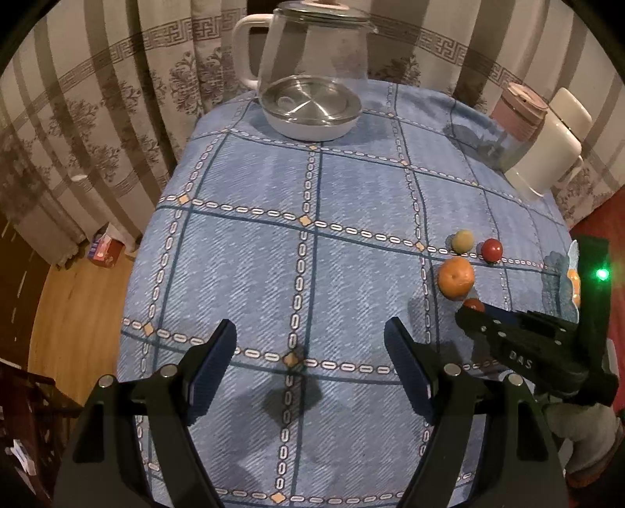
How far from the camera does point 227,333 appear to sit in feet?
0.343

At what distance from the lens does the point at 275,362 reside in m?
0.179

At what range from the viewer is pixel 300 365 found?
0.182m

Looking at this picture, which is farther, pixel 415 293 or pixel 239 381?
pixel 415 293

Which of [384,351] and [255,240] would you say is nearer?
[384,351]

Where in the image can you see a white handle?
(241, 52)

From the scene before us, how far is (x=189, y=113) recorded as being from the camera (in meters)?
0.363

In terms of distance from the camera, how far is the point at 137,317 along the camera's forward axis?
0.561 ft

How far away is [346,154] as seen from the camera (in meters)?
0.298

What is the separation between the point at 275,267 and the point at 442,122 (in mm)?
426

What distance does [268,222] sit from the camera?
0.228 m

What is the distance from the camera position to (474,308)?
0.192 metres

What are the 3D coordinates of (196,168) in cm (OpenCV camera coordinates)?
(-12.8, -10.1, 23.7)

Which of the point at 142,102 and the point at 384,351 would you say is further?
the point at 142,102

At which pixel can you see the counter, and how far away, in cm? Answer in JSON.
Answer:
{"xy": [242, 273], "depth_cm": 20.4}

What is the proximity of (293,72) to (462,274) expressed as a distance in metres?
0.387

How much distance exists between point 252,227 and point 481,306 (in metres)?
0.240

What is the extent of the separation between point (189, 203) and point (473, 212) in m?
0.350

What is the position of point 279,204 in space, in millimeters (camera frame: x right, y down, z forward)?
(-31, -53, 239)
